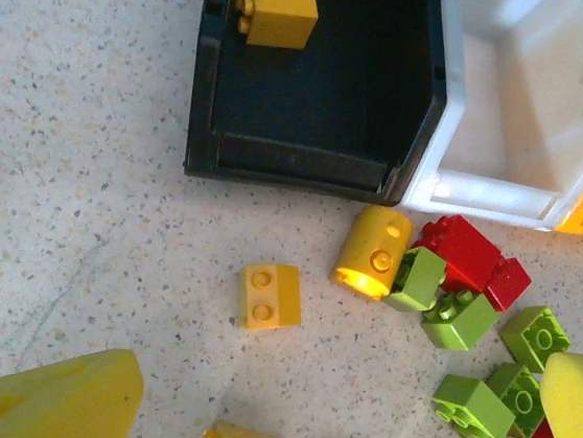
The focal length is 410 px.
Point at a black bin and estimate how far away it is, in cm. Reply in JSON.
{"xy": [225, 130], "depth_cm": 19.5}
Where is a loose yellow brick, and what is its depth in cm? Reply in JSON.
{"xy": [270, 296], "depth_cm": 20.0}
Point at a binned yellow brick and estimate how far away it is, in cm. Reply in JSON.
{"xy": [277, 7], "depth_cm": 23.4}
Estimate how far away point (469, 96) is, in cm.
31.8
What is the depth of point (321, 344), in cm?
23.3
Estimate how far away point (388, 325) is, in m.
0.250
